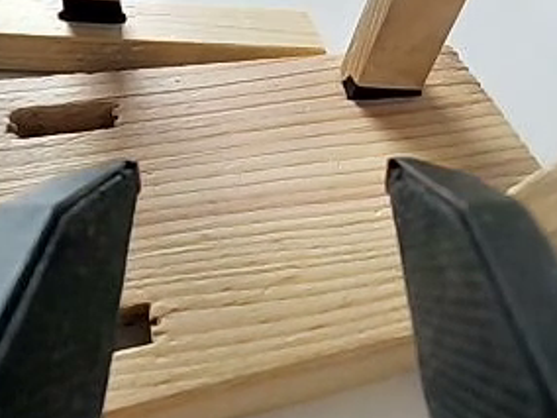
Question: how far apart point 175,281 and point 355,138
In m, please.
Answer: Around 0.092 m.

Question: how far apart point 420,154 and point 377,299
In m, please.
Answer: Around 0.069 m.

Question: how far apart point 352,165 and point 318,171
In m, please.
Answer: Around 0.014 m.

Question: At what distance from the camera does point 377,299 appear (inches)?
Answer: It's about 7.5 in away.

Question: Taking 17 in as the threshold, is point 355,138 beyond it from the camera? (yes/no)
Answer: No

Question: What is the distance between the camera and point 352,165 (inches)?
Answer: About 8.8 in.

